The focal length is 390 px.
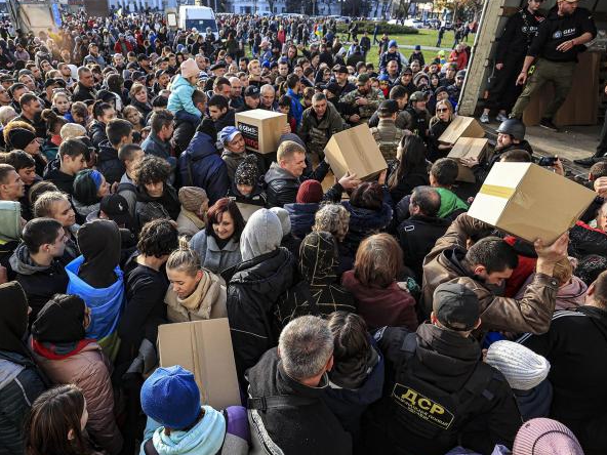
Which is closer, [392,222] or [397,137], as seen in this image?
[392,222]

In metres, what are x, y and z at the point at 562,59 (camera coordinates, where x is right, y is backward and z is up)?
(4.48, -6.68, 2.89)

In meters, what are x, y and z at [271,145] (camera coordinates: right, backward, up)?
(-0.41, -5.00, 1.05)

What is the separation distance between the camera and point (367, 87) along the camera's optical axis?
26.0ft

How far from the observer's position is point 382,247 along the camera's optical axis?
2514 mm

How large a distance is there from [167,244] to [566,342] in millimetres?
2618

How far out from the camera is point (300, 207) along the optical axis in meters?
3.41

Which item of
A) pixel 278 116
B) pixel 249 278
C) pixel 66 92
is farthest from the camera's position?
pixel 66 92

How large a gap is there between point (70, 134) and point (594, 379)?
574cm

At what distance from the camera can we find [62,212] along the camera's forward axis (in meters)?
3.08

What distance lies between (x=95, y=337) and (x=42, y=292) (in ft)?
1.52

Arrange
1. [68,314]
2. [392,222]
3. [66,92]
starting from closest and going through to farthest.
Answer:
[68,314] < [392,222] < [66,92]

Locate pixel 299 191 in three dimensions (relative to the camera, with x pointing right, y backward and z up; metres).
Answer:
(-0.03, -3.53, 0.33)

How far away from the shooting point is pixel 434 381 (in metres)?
1.88

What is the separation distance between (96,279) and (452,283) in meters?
2.21

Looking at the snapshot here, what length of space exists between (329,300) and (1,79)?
889 cm

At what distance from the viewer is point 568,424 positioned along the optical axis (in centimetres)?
247

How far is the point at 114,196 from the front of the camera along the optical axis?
3392mm

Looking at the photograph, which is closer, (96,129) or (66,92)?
(96,129)

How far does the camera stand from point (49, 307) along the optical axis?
207 centimetres

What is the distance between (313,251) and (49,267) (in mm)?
1811

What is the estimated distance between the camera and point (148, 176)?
3478mm

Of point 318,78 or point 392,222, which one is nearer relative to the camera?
point 392,222
